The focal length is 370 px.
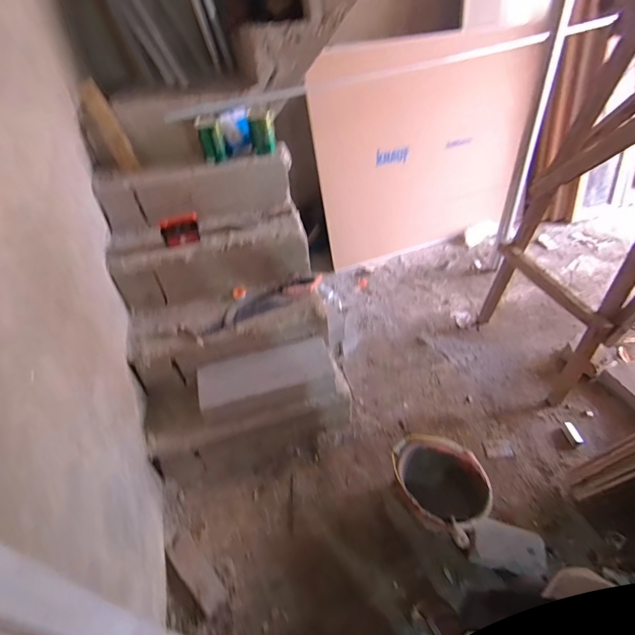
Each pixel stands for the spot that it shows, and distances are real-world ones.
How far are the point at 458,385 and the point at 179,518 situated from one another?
50.19 inches

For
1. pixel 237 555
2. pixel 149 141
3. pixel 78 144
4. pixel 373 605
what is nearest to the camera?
pixel 373 605

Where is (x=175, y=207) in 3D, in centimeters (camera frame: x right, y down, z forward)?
(-58.5, -45.5, 153.6)

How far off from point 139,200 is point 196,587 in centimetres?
139.0

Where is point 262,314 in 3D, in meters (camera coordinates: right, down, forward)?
(-0.212, -0.011, 1.441)

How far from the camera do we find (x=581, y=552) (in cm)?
118.6

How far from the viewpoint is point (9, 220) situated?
2.680ft

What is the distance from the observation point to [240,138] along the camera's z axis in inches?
62.15

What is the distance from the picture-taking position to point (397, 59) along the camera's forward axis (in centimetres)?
210.6

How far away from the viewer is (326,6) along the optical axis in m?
1.475

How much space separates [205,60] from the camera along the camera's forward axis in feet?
6.597

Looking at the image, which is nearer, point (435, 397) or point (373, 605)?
point (373, 605)

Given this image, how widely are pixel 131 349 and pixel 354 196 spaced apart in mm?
1714

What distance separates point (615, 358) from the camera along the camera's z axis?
1796 millimetres

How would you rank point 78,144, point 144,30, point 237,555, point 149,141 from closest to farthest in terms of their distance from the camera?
point 237,555 → point 78,144 → point 149,141 → point 144,30

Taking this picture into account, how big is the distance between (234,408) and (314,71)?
1.783m

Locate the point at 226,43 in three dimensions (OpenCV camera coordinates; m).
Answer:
(-0.494, -1.489, 2.027)

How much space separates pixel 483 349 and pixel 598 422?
54.9cm

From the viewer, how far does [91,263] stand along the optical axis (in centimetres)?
121.3

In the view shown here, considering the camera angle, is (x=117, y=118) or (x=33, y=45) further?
(x=117, y=118)

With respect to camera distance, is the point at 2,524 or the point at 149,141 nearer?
the point at 2,524

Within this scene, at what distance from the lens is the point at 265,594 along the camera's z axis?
3.833ft

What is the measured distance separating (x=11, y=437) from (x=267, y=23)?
1.709 meters
